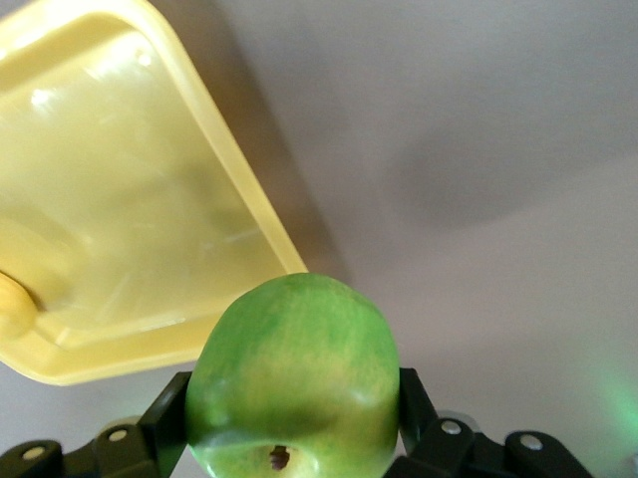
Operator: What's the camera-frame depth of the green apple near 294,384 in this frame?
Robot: roughly 11 cm
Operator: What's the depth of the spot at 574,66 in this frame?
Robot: roughly 21 cm
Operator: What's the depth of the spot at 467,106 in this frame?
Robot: roughly 22 cm
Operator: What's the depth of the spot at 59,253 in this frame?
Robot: roughly 32 cm
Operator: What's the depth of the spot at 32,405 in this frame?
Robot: roughly 50 cm
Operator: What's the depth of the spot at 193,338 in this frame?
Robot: roughly 35 cm
